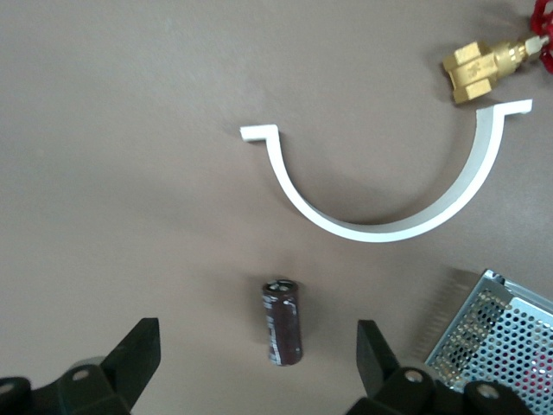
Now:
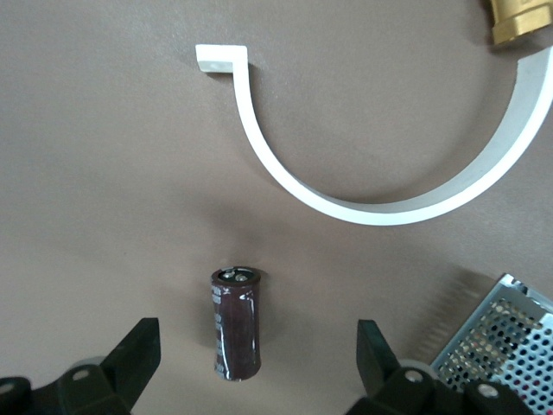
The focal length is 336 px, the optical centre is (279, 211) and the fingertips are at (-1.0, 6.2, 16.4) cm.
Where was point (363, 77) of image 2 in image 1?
[361, 132]
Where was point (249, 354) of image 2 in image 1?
[294, 345]
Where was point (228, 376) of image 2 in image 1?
[279, 362]
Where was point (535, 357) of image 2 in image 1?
[509, 331]
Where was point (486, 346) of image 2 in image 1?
[475, 326]
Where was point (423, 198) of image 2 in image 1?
[415, 218]
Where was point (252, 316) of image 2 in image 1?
[295, 316]
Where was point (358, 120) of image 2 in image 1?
[360, 164]
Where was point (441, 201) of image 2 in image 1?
[428, 220]
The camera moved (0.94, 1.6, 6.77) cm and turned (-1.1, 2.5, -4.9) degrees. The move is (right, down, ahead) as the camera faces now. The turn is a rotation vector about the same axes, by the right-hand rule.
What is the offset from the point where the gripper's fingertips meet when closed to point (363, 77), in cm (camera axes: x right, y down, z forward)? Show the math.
Match in image 1: (361, 132)
Lens distortion: small
With the camera's turn undone = (361, 132) rotated by (1.1, -2.5, 4.9) degrees = (353, 133)
Shift in y = 133 - 77 = 56 px
Pixels from centre = 133 - 211 = -78 px
Depth = (focal length * move down - pixels from centre * move ahead) / shift = (336 * 1.6 - (-78) * 6.77) / 56 = (537.6 - (-528.06)) / 56 = 1065.66 / 56 = 19.0 cm
Right of the camera = (x - centre x) * depth / focal length = (363 - 279) * 19.0 / 336 = 4.8 cm
Down from the camera = (y - centre y) * depth / focal length = (77 - 211) * 19.0 / 336 = -7.6 cm
From the fingertips = (right, down, depth) - fingertips = (4.8, -7.6, 19.0) - (-1.0, 6.2, 16.4) = (5.8, -13.8, 2.6) cm
Between the fingers? no
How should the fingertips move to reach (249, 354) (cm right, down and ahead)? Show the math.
Match in image 1: (294, 345)
Lens distortion: small
With the camera's turn undone = (294, 345) rotated by (1.1, -2.5, 4.9) degrees = (268, 338)
Shift in x = 268 - 249 = 19 px
Pixels from centre = 268 - 279 = -11 px
Depth = (focal length * move right - pixels from centre * move ahead) / shift = (336 * 0.94 - (-11) * 6.77) / 19 = (315.84 - (-74.47)) / 19 = 390.31 / 19 = 20.5 cm
Right of the camera = (x - centre x) * depth / focal length = (249 - 279) * 20.5 / 336 = -1.8 cm
Down from the camera = (y - centre y) * depth / focal length = (354 - 211) * 20.5 / 336 = 8.7 cm
From the fingertips = (right, down, depth) - fingertips = (-1.8, 8.7, 20.5) - (-1.0, 6.2, 16.4) = (-0.8, 2.5, 4.1) cm
Between the fingers? no
